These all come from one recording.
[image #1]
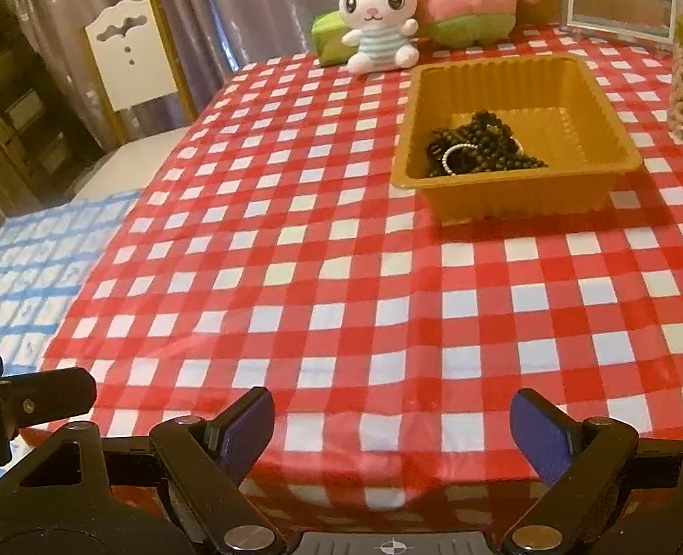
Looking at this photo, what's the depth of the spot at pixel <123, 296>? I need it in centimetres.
48.2
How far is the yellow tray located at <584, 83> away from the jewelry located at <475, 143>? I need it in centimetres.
16.0
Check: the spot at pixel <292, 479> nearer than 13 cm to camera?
No
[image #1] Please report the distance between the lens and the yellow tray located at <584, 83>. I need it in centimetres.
45.4
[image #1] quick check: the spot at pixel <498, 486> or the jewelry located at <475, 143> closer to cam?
spot at pixel <498, 486>
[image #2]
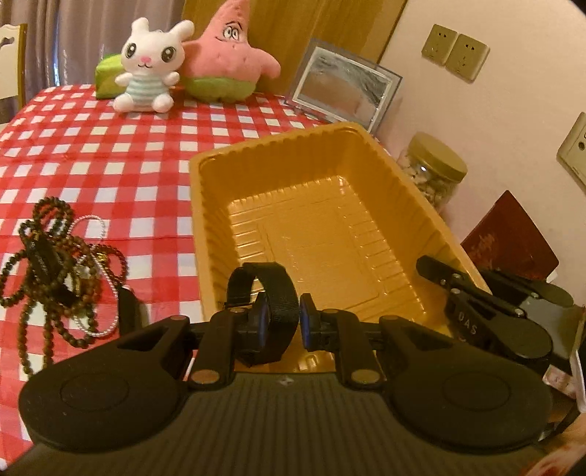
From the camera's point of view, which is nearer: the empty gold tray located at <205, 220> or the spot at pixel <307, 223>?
empty gold tray located at <205, 220>
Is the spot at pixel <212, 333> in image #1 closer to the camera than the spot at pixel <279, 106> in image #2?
Yes
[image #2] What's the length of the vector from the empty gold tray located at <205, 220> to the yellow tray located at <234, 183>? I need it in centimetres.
9.5
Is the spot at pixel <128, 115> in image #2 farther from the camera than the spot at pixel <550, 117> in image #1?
No
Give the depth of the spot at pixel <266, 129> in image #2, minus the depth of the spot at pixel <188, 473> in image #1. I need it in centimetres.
40.6
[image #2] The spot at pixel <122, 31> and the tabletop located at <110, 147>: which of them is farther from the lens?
spot at pixel <122, 31>
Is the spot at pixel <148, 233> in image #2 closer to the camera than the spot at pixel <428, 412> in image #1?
Yes
